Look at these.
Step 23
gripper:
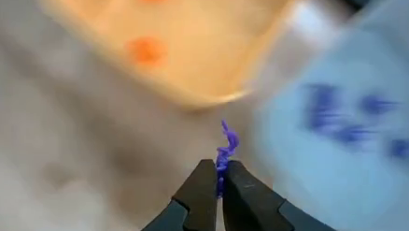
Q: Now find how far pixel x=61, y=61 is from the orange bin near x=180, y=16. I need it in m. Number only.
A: 0.104
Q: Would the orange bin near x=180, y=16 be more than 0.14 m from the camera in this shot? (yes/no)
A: yes
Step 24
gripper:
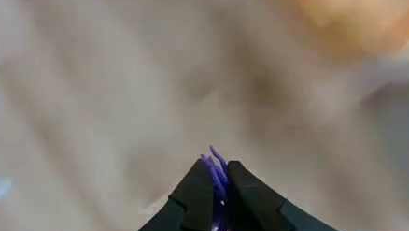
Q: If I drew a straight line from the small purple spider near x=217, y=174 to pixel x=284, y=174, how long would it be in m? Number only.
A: 0.160
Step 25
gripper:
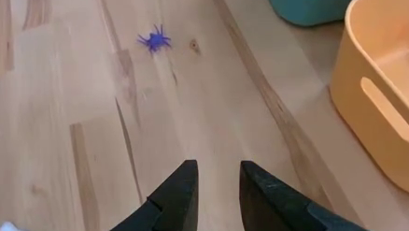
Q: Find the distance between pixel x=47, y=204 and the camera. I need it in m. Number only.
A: 0.224
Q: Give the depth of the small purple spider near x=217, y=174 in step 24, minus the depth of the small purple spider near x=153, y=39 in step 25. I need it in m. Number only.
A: -0.204
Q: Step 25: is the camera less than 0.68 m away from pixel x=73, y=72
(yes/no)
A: yes
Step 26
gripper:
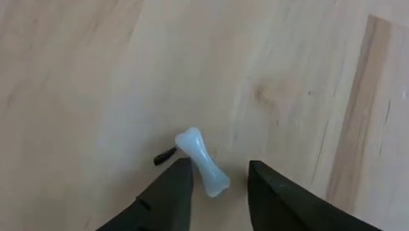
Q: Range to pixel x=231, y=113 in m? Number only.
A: 0.109
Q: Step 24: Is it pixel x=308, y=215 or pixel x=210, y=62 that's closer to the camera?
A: pixel x=308, y=215
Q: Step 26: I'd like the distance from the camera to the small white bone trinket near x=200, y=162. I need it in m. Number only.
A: 0.104
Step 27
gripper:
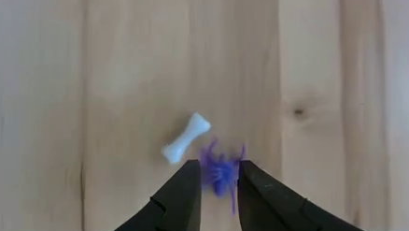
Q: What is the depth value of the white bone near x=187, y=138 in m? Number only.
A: 0.139
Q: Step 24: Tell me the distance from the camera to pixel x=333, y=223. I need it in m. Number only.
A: 0.239
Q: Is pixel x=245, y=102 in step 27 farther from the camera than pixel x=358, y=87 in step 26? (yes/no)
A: yes
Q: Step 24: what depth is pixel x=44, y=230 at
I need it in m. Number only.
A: 0.222
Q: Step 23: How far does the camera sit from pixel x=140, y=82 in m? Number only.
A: 0.245
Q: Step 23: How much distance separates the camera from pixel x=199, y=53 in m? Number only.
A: 0.256
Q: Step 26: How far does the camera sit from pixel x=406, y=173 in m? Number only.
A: 0.114
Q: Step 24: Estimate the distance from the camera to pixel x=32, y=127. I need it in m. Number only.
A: 0.227
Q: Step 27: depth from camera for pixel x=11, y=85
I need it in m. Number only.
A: 0.127
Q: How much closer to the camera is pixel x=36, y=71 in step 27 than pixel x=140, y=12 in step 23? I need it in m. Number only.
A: 0.126
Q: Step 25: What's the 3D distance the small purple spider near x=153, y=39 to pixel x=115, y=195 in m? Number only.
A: 0.153
